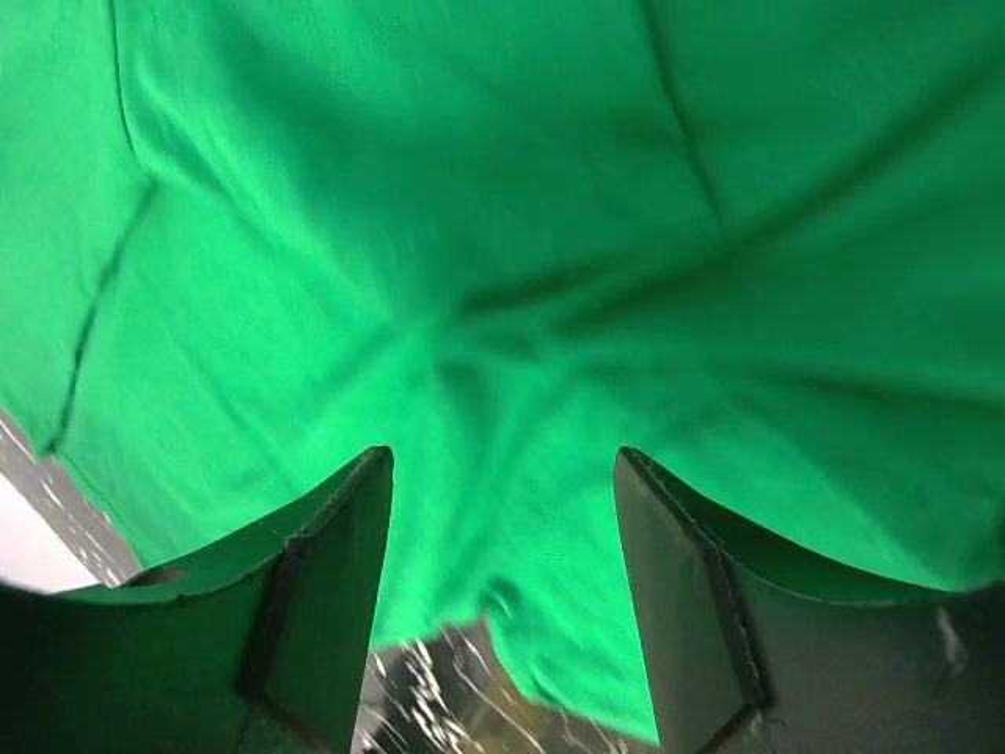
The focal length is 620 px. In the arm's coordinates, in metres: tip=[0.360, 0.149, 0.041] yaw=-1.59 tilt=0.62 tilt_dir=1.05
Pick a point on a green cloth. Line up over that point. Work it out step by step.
Green cloth: pixel (518, 239)
Where the gripper would land: (558, 404)
Error right in the image ≈ -0.012 m
Error up in the image ≈ 0.045 m
Image right, in the arm's axes = (cos(yaw), sin(yaw)) = (cos(-1.59), sin(-1.59)) = (-0.019, -1.000)
Image up, in the arm's axes = (-sin(yaw), cos(yaw)) = (1.000, -0.019)
Move = error right × image right + error up × image up = -0.012 × (-0.019, -1.000) + 0.045 × (1.000, -0.019) = (0.045, 0.011) m
New position = tip + move = (0.360, 0.149) + (0.045, 0.011) = (0.405, 0.160) m
Length of the move = √(0.045² + 0.011²) = 0.046 m
Lined up before the move (within 0.02 m)? 0.046 ≥ 0.02, so no
